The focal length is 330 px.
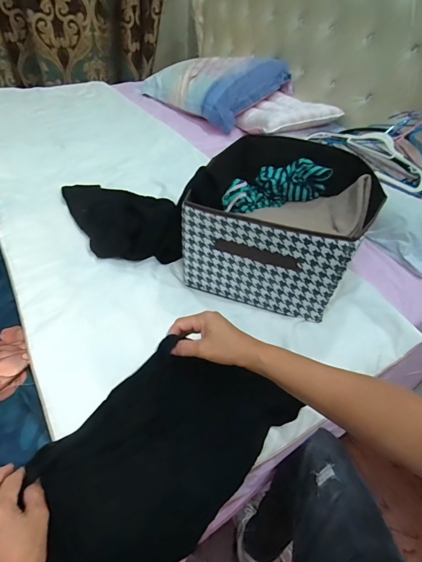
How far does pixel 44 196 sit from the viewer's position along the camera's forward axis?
84.4cm

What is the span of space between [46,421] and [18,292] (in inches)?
10.35

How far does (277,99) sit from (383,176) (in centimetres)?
57.0

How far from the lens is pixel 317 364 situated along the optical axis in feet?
1.26

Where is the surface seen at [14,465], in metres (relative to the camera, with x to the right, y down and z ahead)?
(-0.242, 0.228, 0.410)

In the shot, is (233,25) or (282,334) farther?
(233,25)

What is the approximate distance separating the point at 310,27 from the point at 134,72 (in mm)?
1018

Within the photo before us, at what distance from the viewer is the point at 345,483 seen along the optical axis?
0.55m

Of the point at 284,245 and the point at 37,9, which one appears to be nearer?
the point at 284,245

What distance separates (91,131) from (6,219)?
1.755 ft

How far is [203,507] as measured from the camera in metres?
0.45

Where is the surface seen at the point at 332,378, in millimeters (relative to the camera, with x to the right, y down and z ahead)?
(135, 109, 369)

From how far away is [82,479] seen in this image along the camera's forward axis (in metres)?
0.41

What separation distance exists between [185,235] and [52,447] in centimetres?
37.9

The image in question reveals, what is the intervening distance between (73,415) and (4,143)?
938 mm

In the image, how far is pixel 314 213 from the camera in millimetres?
809

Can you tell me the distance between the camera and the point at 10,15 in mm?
1448

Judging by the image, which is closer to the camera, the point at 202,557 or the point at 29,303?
the point at 29,303

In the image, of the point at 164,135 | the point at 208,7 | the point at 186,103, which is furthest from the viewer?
the point at 208,7

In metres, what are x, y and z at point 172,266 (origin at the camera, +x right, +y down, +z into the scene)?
(-0.082, -0.031, 0.710)

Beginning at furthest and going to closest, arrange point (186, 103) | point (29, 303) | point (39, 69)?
1. point (39, 69)
2. point (186, 103)
3. point (29, 303)

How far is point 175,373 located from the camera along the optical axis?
45.9 centimetres

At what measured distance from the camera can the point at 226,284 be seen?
644 millimetres
